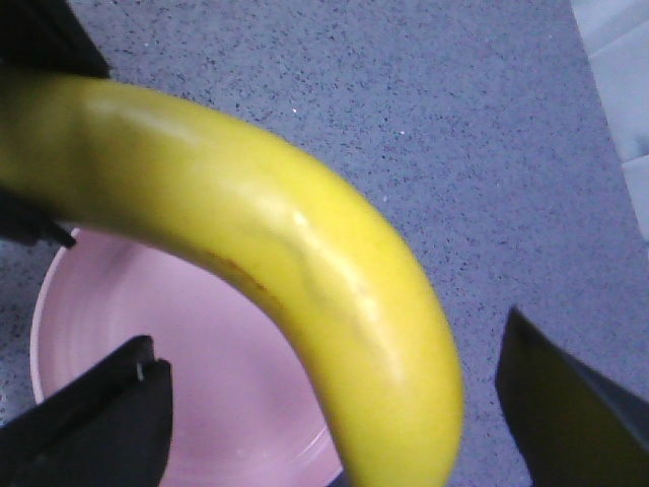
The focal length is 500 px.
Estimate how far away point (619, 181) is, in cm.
50.6
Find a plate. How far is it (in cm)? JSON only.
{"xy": [248, 421], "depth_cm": 28.8}
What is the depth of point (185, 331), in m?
0.28
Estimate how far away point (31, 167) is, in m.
0.11
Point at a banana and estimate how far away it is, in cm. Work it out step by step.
Position in the image: (154, 167)
Opposite edges: (43, 73), (461, 428)
Size in the image = √((461 - 43)² + (428 - 73)²) = 548 px
Real size ≈ 12.7 cm
Depth = focal length · real size / size in the image = 500 · 12.7 / 548 = 11.6 cm
